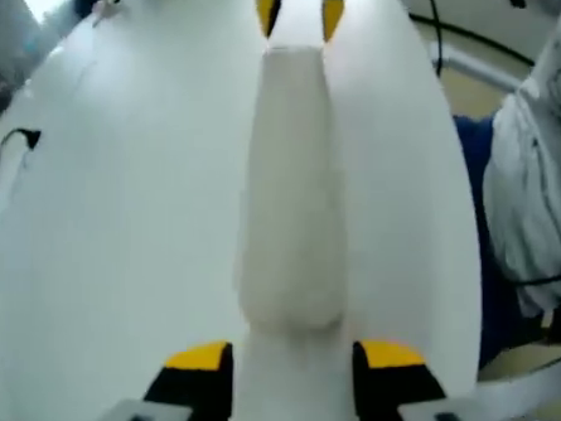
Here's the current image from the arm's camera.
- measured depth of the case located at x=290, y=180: 191 millimetres
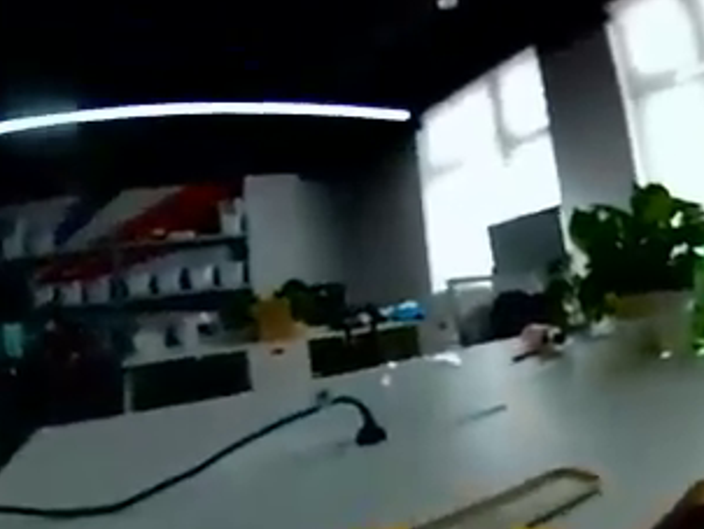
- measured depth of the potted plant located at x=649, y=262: 864 millimetres
